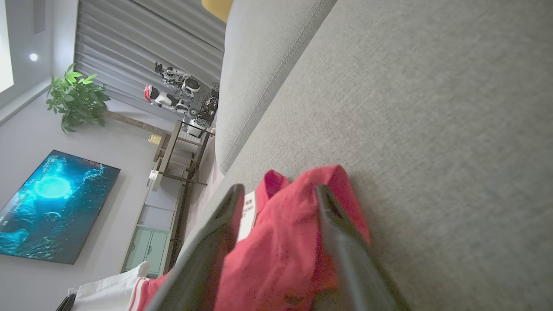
Which of the spot at pixel (51, 258) and the spot at pixel (195, 113) is at the greater distance from the camera?
The spot at pixel (195, 113).
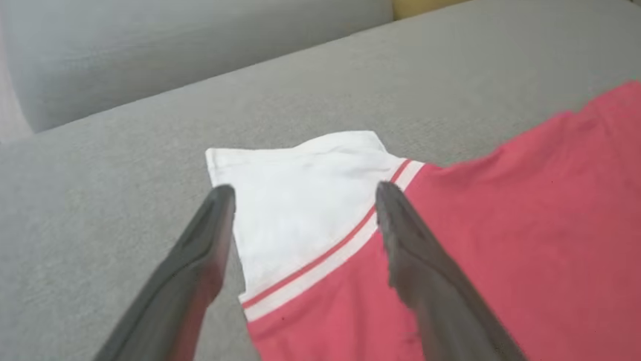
Which of the spot at pixel (537, 231) and the spot at pixel (219, 50) is at the greater distance from the camera?
The spot at pixel (219, 50).
